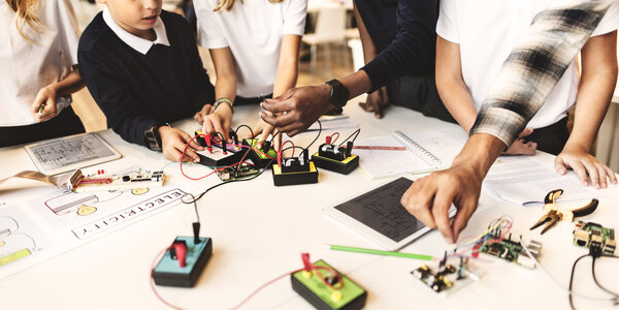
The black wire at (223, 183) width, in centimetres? 0.3 cm
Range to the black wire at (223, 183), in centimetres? 99.0 cm
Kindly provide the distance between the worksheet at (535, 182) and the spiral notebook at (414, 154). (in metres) 0.251 m
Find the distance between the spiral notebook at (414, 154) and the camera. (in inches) 42.7 in
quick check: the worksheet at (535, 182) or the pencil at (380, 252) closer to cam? the pencil
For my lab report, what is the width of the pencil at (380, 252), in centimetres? 0.6 cm
